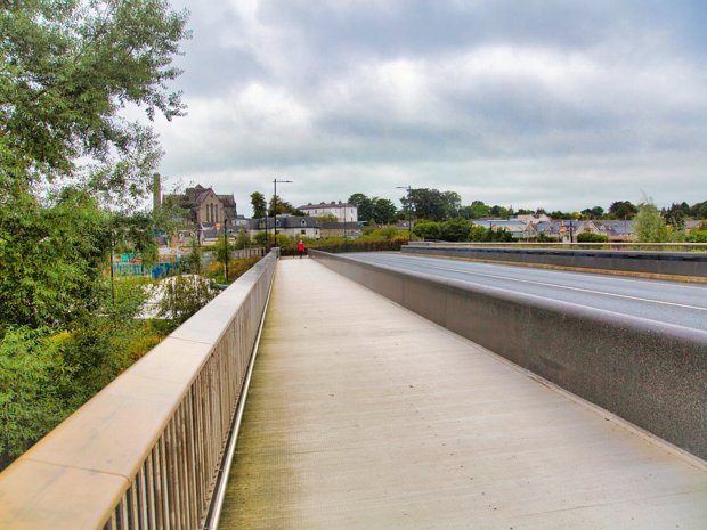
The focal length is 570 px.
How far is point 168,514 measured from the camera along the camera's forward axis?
211 centimetres

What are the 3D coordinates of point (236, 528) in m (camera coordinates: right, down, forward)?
(-0.64, 1.44, 3.11)

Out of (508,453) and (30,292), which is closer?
(508,453)

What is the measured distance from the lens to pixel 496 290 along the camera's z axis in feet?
25.3

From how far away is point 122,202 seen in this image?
17953mm

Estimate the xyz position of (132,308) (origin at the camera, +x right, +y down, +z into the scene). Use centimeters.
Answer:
(-726, 143, 1873)

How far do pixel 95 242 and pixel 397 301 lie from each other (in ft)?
30.2

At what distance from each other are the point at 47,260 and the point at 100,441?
14.2 meters

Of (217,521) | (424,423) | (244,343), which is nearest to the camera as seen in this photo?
(217,521)

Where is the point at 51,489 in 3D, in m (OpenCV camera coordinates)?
(-0.73, 0.54, 1.37)

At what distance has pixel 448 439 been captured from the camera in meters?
4.39

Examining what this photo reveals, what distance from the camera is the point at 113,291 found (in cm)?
1762

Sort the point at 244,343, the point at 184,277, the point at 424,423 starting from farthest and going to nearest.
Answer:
the point at 184,277
the point at 244,343
the point at 424,423

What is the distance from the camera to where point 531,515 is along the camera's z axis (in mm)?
3162

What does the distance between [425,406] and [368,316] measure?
6.21 metres

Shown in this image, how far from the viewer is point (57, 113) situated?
603 inches

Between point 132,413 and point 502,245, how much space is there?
1648 inches

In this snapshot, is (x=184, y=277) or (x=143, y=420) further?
(x=184, y=277)

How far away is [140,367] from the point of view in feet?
8.32

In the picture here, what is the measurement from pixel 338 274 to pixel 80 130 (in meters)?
13.2

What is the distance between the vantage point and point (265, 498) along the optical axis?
11.4ft

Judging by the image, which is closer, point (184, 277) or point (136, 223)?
point (136, 223)

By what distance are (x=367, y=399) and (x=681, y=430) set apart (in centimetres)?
268
